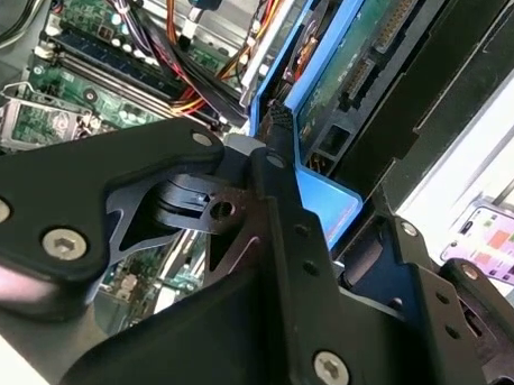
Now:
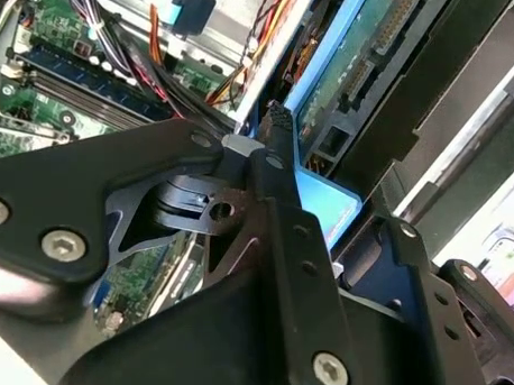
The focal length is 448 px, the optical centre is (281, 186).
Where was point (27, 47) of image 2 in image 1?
[58, 30]
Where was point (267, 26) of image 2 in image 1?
[268, 10]
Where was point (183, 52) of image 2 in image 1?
[194, 36]
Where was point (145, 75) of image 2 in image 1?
[163, 54]
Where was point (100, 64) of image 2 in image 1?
[121, 46]
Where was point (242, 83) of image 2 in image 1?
[246, 62]
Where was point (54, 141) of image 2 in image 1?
[78, 117]
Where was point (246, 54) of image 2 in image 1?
[250, 35]
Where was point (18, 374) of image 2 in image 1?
on the gripper
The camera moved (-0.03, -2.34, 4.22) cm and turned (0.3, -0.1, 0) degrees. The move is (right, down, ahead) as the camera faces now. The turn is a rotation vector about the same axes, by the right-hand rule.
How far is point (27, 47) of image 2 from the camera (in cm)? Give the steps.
In image 1: (58, 30)
Lens distortion: small
Without the rotation = (58, 30) rotated by (-0.3, 0.1, 0) degrees = (59, 33)
Shift in x = 59 - 27 = 32 px
Pixels from centre = 59 - 281 = -222 px
Depth = (focal length · move right - pixels from centre · move ahead) / shift = (448 · (-0.03) - (-222) · 4.22) / 32 = (-13.44 - (-936.84)) / 32 = 923.4 / 32 = 28.9 cm
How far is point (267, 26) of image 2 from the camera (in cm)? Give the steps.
In image 1: (268, 10)
Lens distortion: small
Without the rotation = (268, 10) rotated by (-0.3, 0.1, 0) degrees = (269, 13)
Shift in y = 13 - 26 = -13 px
Pixels from centre = 13 - 186 = -173 px
Depth = (focal length · move down - pixels from centre · move ahead) / shift = (448 · (-2.34) - (-173) · 4.22) / (-13) = (-1048.32 - (-730.06)) / (-13) = -318.26 / (-13) = 24.5 cm
